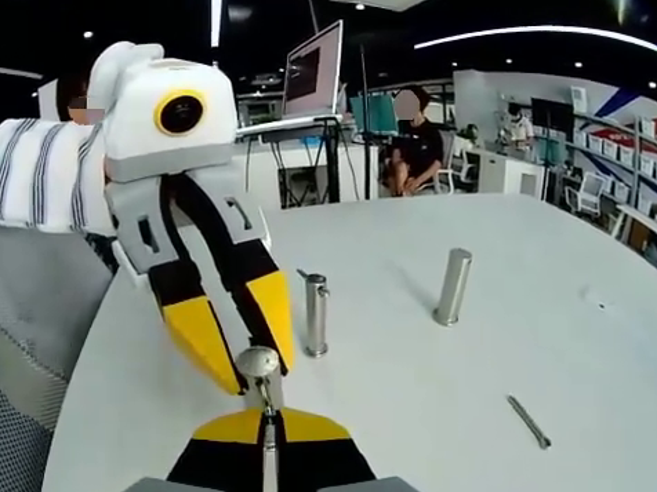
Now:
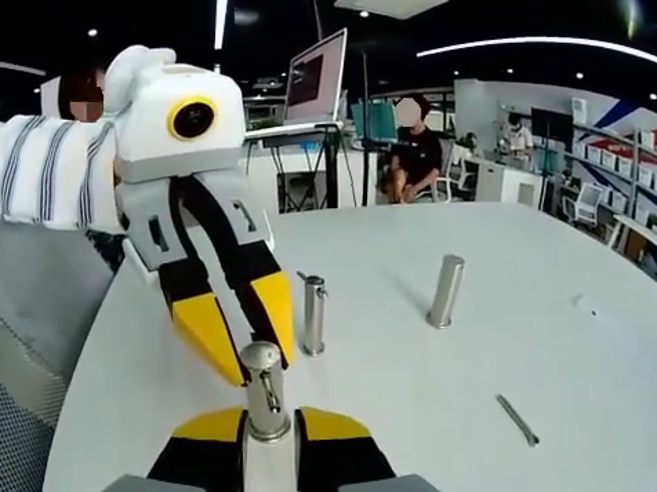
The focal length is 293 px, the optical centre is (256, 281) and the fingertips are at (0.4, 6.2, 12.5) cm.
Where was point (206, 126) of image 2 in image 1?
[195, 120]
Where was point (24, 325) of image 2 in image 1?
[22, 329]
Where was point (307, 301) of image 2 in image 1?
[308, 300]
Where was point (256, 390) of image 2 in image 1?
[254, 398]
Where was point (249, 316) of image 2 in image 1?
[246, 319]
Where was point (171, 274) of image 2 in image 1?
[162, 277]
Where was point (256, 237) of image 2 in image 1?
[251, 236]
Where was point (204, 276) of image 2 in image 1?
[197, 278]
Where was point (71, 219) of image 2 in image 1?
[64, 222]
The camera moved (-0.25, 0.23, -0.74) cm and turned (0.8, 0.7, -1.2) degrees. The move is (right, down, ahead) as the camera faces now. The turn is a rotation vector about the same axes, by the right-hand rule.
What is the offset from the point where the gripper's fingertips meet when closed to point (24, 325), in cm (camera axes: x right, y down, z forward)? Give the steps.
In image 1: (22, 329)
Lens distortion: too large to triangulate
Estimated depth: about 22.9 cm
Right of the camera: about -24.0 cm
Down from the camera: about 4.6 cm
From the fingertips = (right, down, depth) - fingertips = (-24.0, 4.6, 22.9) - (0.4, 6.2, 12.5) = (-24.4, -1.6, 10.4) cm
Would closing now pinch that exact spot? no
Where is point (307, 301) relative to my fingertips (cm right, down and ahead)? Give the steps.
In image 1: (308, 300)
Lens distortion: small
With the camera's turn undone = (308, 300) rotated by (-0.8, -0.7, 1.2) degrees = (304, 305)
Shift in y = 305 - 301 = 4 px, too small to triangulate
Estimated depth: about 19.8 cm
Right of the camera = (x - centre x) * depth / focal length = (307 - 256) * 19.8 / 293 = 3.4 cm
Down from the camera = (y - centre y) * depth / focal length = (301 - 281) * 19.8 / 293 = 1.4 cm
From the fingertips = (right, down, depth) - fingertips = (3.4, 1.4, 19.8) - (0.4, 6.2, 12.5) = (3.0, -4.8, 7.3) cm
Would closing now pinch that exact spot? no
